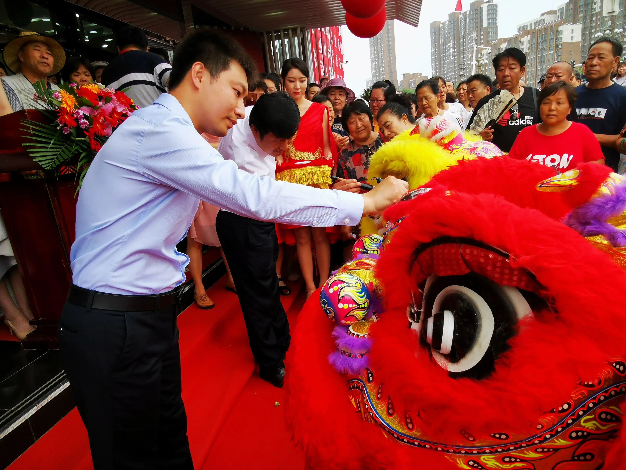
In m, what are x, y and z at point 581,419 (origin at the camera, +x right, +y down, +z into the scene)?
(0.46, 0.31, 0.66)

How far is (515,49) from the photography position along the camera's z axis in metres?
3.44

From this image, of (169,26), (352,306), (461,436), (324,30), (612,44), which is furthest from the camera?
(324,30)

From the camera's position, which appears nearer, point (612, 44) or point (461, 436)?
point (461, 436)

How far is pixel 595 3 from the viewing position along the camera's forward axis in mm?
15975

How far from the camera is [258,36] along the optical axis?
936 cm

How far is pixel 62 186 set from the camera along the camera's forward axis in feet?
6.82

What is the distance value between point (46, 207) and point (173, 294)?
1.34 m

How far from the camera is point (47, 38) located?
2673 millimetres

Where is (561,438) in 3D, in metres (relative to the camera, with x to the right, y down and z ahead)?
(0.43, 0.35, 0.67)

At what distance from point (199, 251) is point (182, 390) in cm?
104

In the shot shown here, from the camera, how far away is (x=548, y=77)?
3.70m

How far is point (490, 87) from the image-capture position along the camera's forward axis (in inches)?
194

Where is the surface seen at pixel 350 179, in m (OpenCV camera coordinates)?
(0.17, -0.25, 1.80)

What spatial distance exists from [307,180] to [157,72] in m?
1.31

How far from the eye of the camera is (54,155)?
189cm

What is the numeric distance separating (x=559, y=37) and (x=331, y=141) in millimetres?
17155

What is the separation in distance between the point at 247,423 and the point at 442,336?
159 cm

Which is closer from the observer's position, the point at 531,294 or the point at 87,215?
the point at 531,294

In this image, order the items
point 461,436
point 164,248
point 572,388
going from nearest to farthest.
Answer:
point 572,388
point 461,436
point 164,248

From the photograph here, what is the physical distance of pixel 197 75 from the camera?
1.18m

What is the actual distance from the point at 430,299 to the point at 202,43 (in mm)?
973

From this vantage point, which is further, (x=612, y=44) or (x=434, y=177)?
(x=612, y=44)
